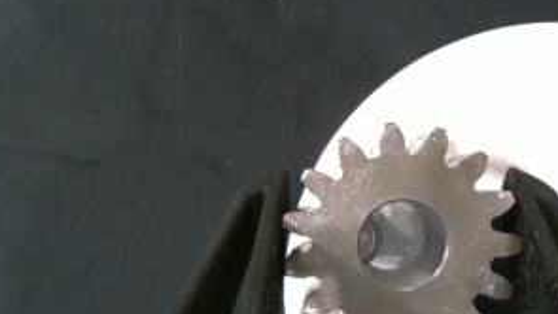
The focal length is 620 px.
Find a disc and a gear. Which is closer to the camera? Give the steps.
Disc: pixel (534, 91), depth ~ 15.5 cm
Gear: pixel (403, 280), depth ~ 10.9 cm
Comparison: 10.9 < 15.5
Closer: gear
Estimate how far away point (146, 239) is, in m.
0.17
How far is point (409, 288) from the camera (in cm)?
10.7
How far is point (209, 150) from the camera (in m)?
0.17
